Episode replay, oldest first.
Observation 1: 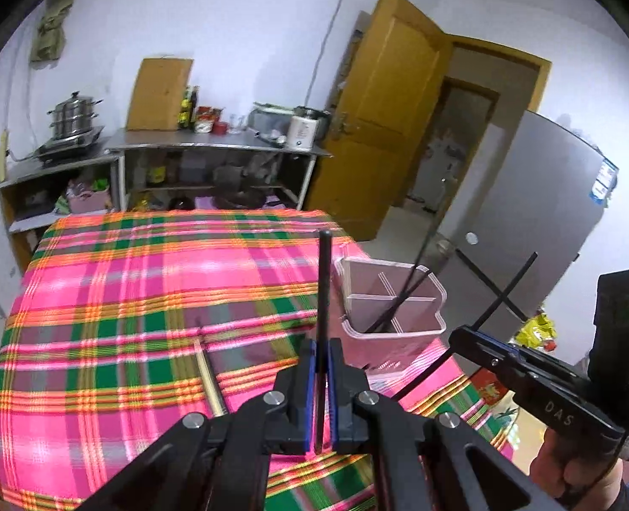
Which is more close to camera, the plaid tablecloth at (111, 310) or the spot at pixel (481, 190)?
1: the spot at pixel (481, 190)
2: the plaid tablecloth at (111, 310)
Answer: 2
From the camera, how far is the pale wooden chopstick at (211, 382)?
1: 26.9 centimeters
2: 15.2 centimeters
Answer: 1
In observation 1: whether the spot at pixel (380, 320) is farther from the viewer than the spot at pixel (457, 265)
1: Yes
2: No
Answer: 2
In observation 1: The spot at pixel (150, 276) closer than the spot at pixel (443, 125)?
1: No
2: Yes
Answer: 2
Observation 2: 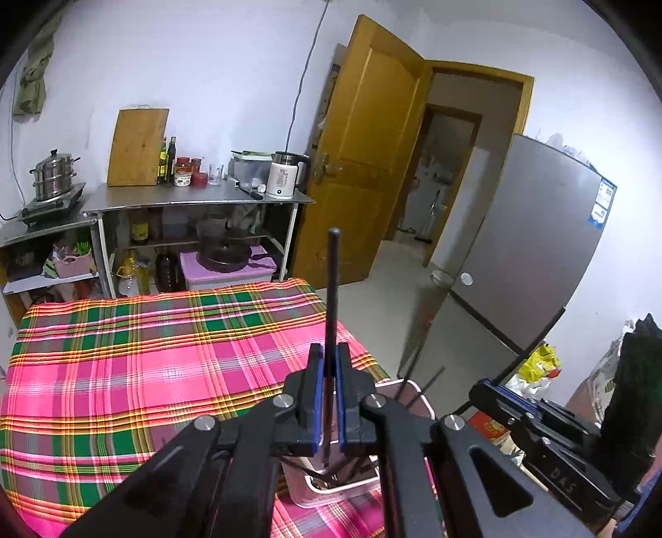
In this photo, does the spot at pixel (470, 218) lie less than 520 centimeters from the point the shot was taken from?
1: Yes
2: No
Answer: 1
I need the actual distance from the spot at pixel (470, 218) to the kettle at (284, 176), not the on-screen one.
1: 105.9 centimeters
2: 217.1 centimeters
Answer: 2
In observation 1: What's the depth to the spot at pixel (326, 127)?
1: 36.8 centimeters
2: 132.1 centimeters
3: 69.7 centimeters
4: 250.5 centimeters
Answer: 2
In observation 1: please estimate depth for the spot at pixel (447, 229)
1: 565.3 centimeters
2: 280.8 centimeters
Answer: 2
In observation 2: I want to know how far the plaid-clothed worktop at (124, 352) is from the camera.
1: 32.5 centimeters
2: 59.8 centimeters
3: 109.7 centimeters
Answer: 1
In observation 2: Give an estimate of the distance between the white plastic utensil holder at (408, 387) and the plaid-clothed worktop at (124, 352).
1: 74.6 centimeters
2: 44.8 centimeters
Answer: 2
